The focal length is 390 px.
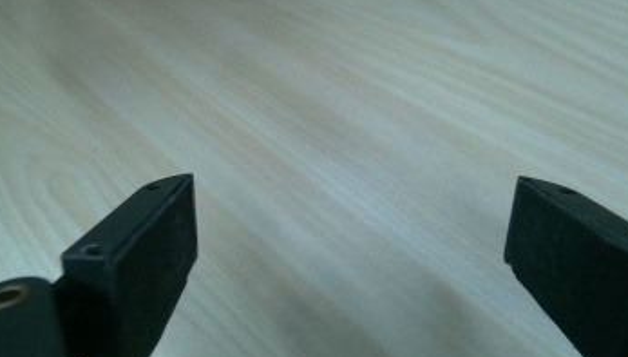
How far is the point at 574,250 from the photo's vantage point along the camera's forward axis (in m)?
0.074

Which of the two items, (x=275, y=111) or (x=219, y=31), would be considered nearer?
(x=275, y=111)

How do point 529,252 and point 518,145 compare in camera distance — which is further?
point 518,145

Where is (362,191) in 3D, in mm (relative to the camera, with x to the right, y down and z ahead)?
(18, 4, 142)

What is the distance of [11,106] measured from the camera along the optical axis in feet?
0.561

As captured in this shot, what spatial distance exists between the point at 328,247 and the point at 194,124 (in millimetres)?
76

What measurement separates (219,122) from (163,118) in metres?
0.024

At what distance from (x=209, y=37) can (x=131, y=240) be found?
0.470 ft

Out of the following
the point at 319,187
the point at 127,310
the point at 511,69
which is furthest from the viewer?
the point at 511,69

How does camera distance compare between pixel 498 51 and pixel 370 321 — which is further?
pixel 498 51

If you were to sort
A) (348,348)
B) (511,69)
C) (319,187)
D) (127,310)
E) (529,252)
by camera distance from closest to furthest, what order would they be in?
(127,310) → (529,252) → (348,348) → (319,187) → (511,69)

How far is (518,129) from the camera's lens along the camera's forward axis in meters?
0.151

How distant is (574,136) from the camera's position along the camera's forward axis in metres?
0.148

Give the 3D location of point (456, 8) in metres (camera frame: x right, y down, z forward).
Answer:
(0.068, -0.081, 0.185)

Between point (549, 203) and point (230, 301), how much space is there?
0.308ft

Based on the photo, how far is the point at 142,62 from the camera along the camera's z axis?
0.180m

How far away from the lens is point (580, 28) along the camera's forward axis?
174 mm

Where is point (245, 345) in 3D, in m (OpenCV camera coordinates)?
(-0.021, 0.050, 0.120)

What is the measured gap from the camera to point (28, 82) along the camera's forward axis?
0.178 m

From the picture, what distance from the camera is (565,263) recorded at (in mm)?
76

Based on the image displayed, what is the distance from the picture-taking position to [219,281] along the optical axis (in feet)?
0.425

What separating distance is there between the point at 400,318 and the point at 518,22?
0.474 ft

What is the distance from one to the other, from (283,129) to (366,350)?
3.36 inches
